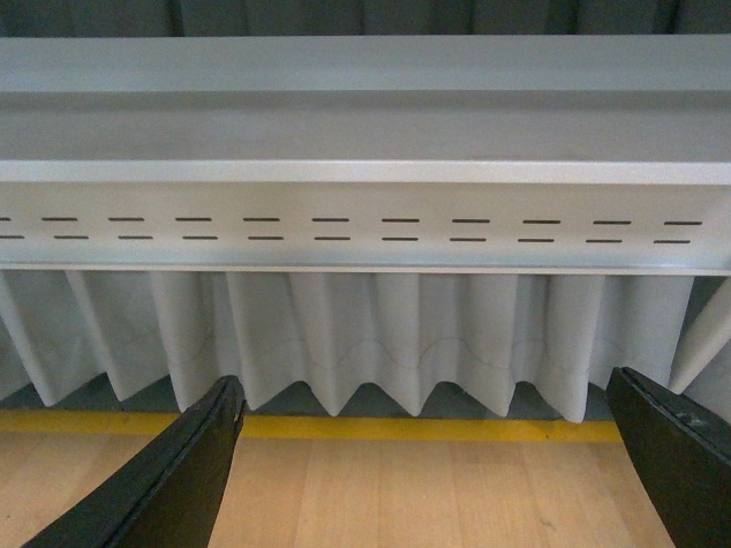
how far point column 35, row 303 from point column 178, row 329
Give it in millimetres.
My estimate is 255 millimetres.

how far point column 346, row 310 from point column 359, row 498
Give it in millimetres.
My estimate is 295 millimetres.

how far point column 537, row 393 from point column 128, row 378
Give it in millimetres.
My estimate is 740 millimetres.

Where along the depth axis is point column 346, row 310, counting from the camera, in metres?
It's roughly 0.77 metres from the lens.

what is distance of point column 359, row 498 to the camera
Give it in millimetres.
Close to 700 millimetres.

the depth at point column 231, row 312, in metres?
0.79 metres, roughly.

